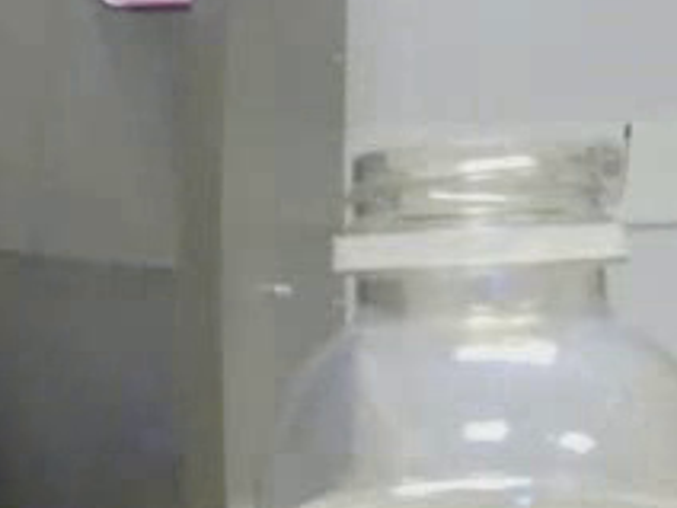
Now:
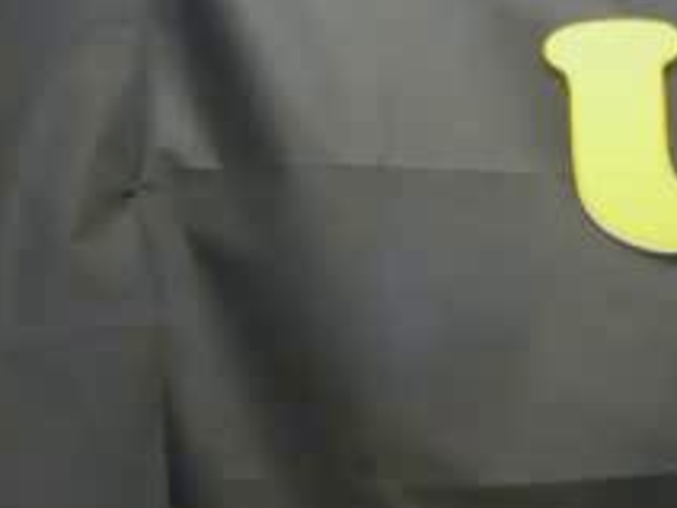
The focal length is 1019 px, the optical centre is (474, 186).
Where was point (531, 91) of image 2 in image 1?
[193, 181]
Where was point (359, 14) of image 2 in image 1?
[40, 92]
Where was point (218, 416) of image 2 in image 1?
out of view
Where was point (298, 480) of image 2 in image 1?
out of view
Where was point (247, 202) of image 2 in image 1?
out of view
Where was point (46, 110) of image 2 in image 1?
out of view
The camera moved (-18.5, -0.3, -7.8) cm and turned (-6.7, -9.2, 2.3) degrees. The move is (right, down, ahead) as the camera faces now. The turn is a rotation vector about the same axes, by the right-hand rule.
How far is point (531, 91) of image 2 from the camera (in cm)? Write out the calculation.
In image 1: (193, 181)
Lens distortion: too large to triangulate
Depth ≈ 114.5 cm
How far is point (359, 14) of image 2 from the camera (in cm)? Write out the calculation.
In image 1: (40, 92)
Lens distortion: too large to triangulate
Depth ≈ 115.1 cm
